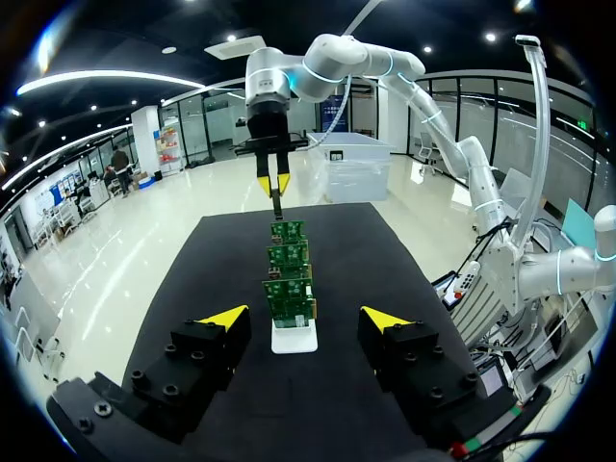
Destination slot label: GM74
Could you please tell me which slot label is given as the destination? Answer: The destination slot label is GM74.
For this image, determine the depth of the holder at <294, 339>. Report lengths in centimetres. Digits only. Answer: 32.4
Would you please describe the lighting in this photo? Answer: Bright indoor lighting with floor reflections
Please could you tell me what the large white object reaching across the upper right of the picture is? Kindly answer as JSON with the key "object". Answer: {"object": "robot arm"}
Please determine whether the surface at <229, 201> is closer to the camera than the surface at <414, 284>. Reply YES or NO. Answer: NO
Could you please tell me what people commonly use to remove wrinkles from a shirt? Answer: A clothes iron
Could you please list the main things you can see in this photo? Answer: There are green circuit boards in a white stand, a dark tabletop, a white robot arm, black grippers with yellow tips, and a bright room with a shiny floor.
How much distance lies between the surface at <229, 201> and the surface at <332, 313>, point to point in centimetres? Digits only. Answer: 280.7
